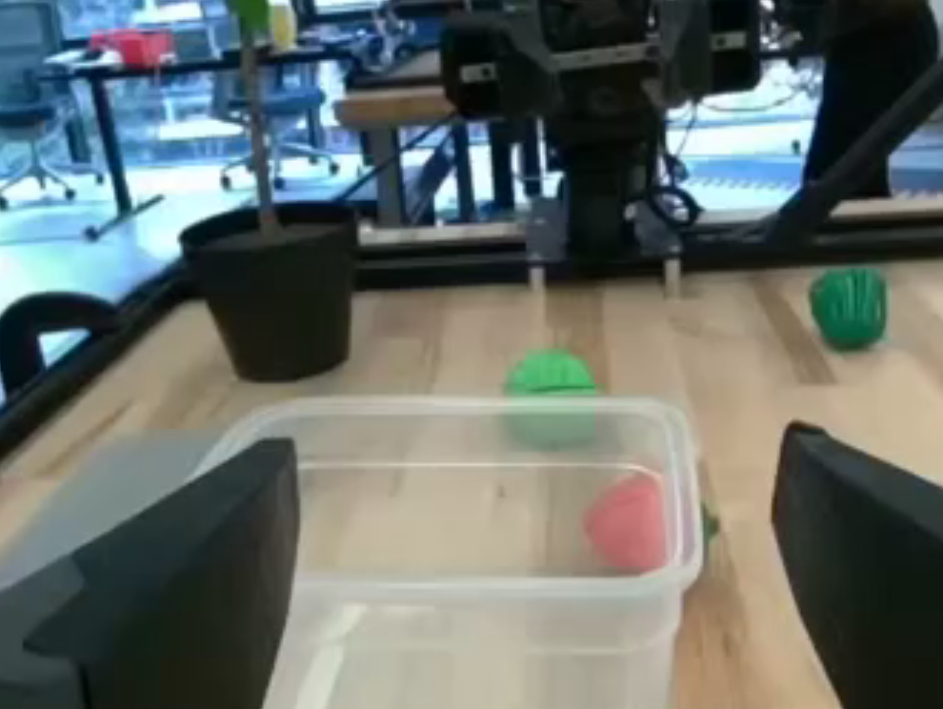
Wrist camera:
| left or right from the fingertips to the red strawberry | right |
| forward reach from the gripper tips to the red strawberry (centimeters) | 21.4 |
